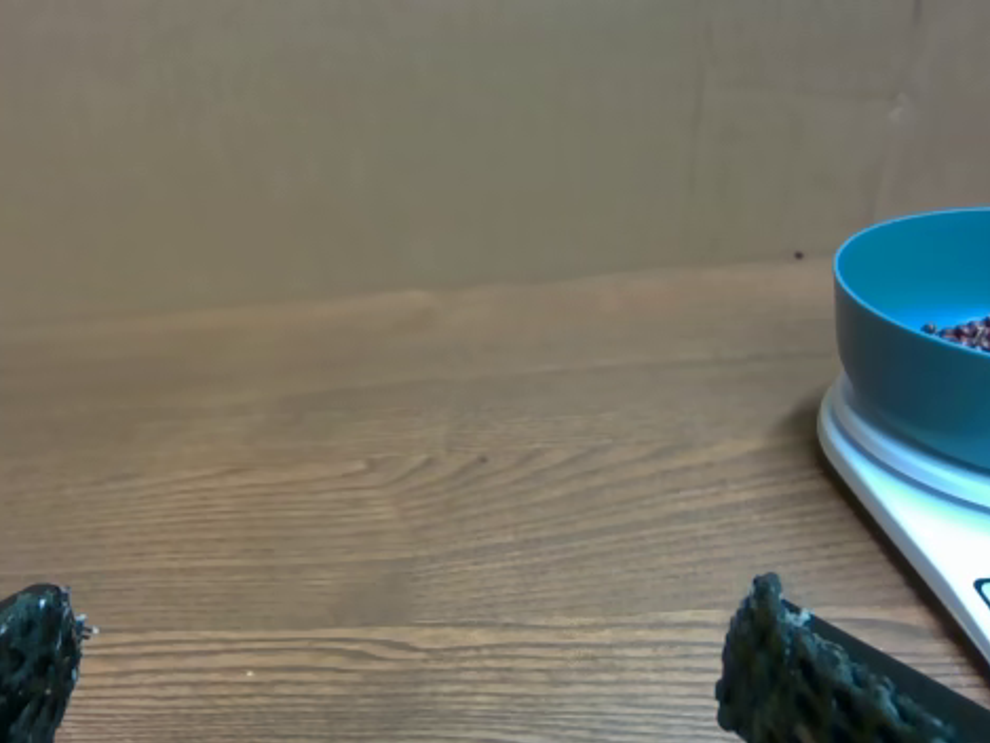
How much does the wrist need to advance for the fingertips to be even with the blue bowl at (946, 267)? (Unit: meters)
0.280 m in the pointing direction.
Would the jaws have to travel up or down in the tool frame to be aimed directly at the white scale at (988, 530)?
The gripper should go down.
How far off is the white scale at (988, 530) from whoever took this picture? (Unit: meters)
About 0.277 m.
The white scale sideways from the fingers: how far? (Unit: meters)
0.236 m to the right, roughly.
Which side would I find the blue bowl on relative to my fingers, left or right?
The blue bowl? right.
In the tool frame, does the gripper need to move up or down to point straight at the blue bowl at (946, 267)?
Go down.
